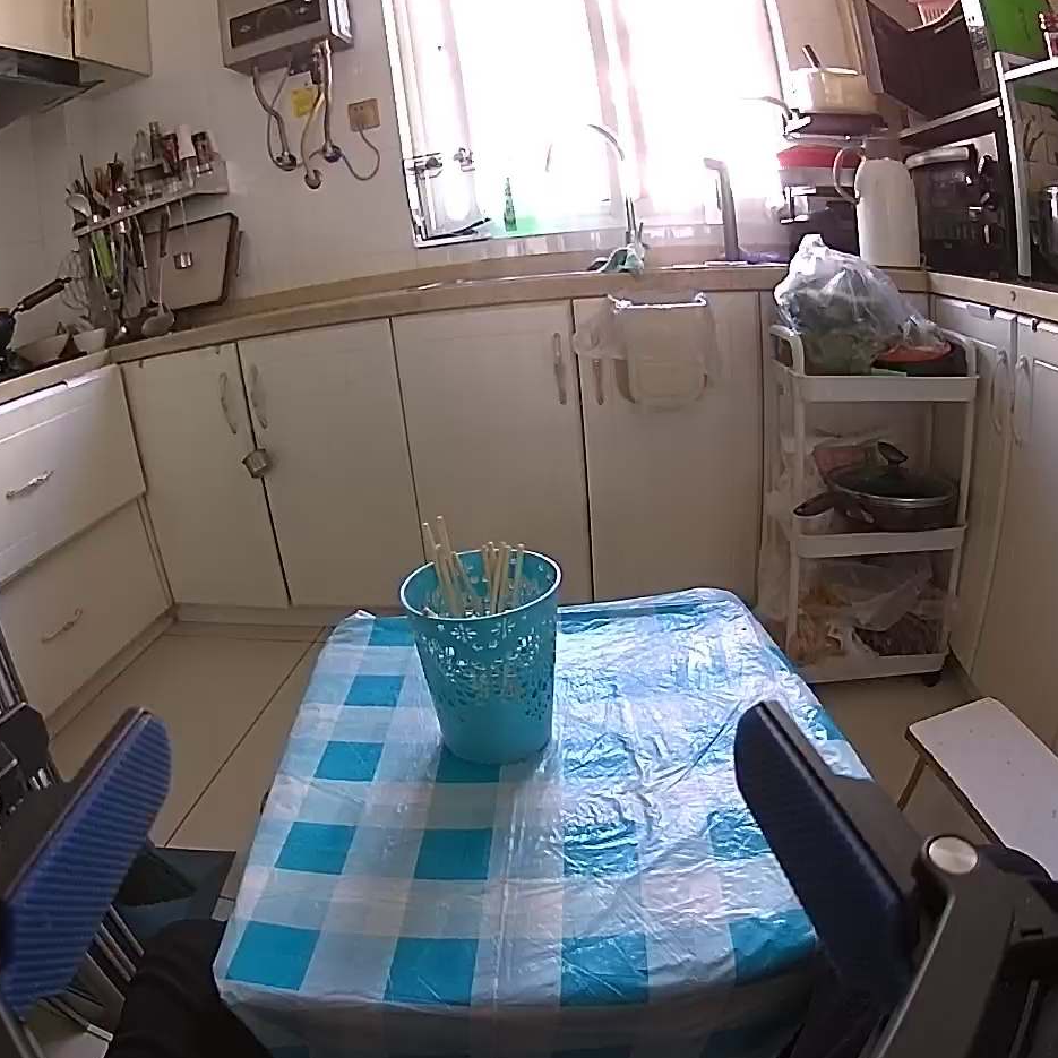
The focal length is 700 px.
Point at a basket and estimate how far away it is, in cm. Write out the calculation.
Location: (488, 669)
Edges: (423, 669), (555, 653)
Span in pixels = sqrt((555 - 423)^2 + (669 - 653)^2) = 133 px
Real span ≈ 10.7 cm
Depth = focal length * real span / span in pixels = 700 * 10.7 / 133 = 56.3 cm
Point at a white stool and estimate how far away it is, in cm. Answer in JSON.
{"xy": [1004, 776], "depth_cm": 58.1}
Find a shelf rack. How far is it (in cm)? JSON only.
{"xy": [796, 387], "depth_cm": 100.6}
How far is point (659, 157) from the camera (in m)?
1.64
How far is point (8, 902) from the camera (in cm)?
6.5
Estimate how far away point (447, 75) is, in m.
1.67
